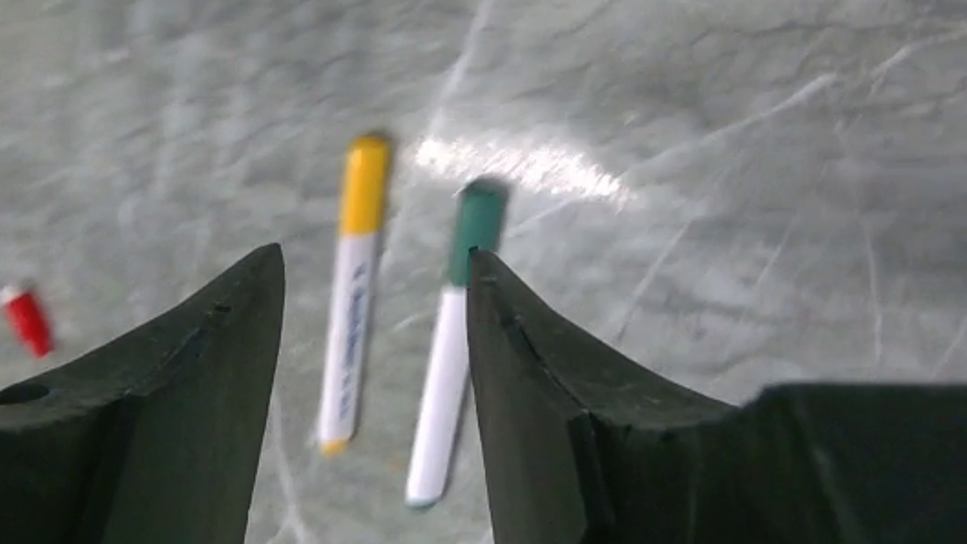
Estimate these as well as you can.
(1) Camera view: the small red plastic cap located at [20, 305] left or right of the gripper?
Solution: Left
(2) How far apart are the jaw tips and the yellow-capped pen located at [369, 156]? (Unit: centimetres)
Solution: 7.9 cm
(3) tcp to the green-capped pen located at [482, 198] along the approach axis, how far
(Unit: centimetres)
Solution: 4.9 cm
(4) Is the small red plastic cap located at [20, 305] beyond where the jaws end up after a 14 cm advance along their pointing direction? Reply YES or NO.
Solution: NO
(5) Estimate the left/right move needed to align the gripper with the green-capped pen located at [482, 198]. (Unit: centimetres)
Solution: Right by 3.0 cm
